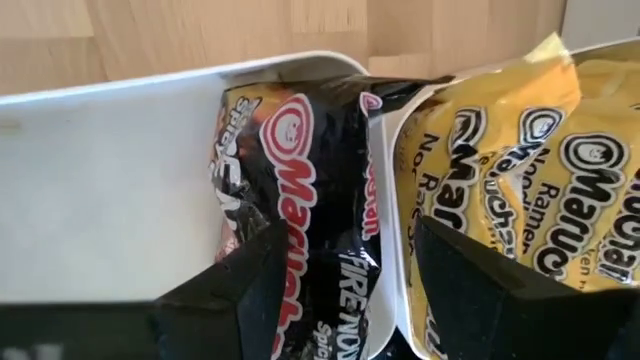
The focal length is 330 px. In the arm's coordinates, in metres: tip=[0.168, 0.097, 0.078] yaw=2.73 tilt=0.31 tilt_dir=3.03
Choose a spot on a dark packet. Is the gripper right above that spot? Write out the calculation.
Dark packet: pixel (311, 201)
Spot straight below the gripper: (350, 235)
Gap right in the picture ≈ -0.014 m
Gap up in the picture ≈ 0.016 m
Picture right, in the arm's axes = (cos(yaw), sin(yaw)) = (cos(2.73), sin(2.73)) = (-0.916, 0.400)
Picture up, in the arm's axes = (-sin(yaw), cos(yaw)) = (-0.400, -0.916)
Move = gap right × picture right + gap up × picture up = -0.014 × (-0.916, 0.400) + 0.016 × (-0.400, -0.916) = (0.006, -0.020) m
New position = tip + move = (0.168, 0.097) + (0.006, -0.020) = (0.174, 0.077) m
Distance to move = √(0.006² + (-0.020)²) = 0.021 m
Lined up (within 0.02 m)? 0.021 ≥ 0.02, so no
